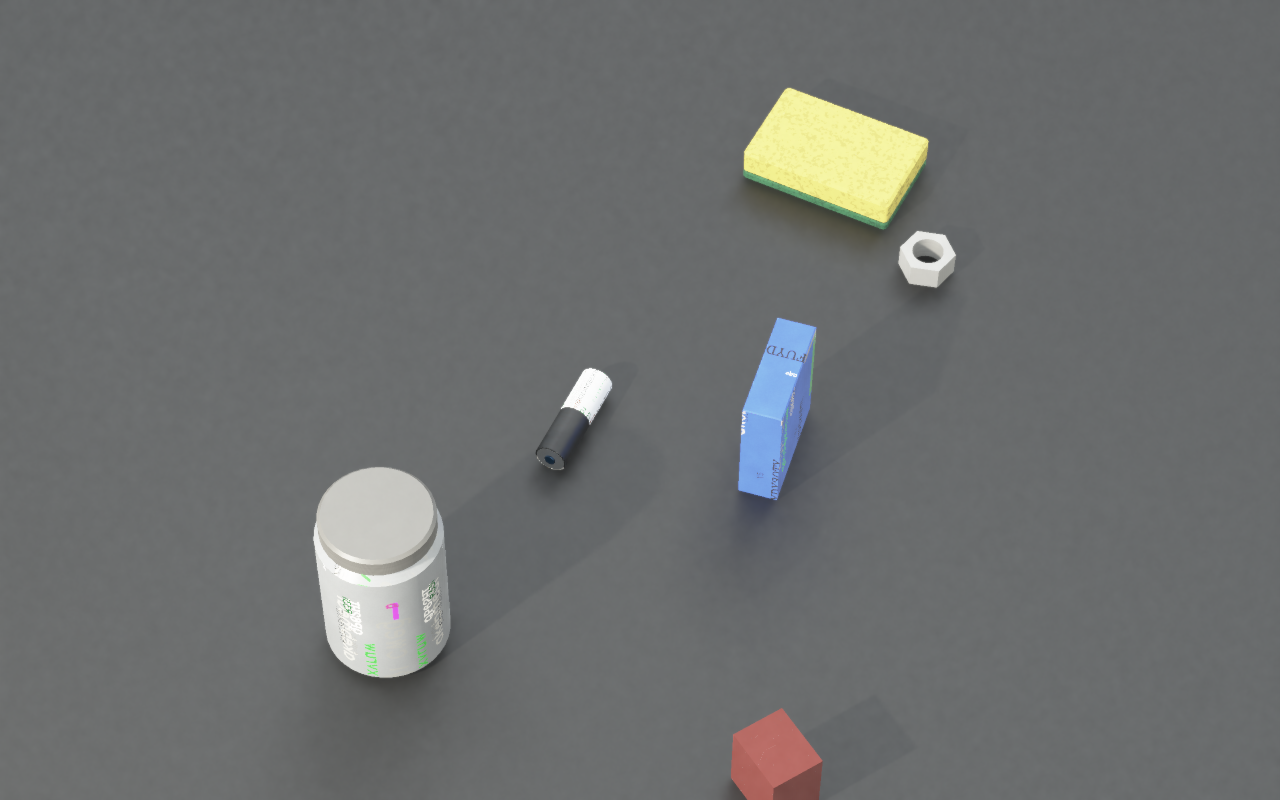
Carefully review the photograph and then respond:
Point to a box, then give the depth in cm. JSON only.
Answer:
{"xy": [776, 408], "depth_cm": 186.6}

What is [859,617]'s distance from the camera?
187.3 centimetres

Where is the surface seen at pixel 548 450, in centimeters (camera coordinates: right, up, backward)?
(-5.7, -3.2, -192.6)

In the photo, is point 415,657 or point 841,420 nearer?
point 415,657

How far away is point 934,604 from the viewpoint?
6.166ft

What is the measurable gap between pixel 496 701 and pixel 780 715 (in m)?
0.177

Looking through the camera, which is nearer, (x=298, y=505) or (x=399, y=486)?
(x=399, y=486)

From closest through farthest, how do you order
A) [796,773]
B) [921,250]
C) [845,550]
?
[796,773]
[845,550]
[921,250]

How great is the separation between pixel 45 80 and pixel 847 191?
56.7cm

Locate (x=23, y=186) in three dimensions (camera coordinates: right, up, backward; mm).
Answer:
(-418, 145, -2083)

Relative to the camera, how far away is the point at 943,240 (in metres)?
2.036

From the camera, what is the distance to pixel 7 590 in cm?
188.2

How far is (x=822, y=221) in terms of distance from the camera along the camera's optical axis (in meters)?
2.069

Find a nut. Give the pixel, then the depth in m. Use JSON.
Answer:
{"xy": [927, 248], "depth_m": 2.045}

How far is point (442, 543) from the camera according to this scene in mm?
1783

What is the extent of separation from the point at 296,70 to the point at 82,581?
44.4cm

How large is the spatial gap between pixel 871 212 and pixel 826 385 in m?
0.141

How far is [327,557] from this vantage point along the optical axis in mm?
1770

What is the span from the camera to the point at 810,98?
2.103 metres
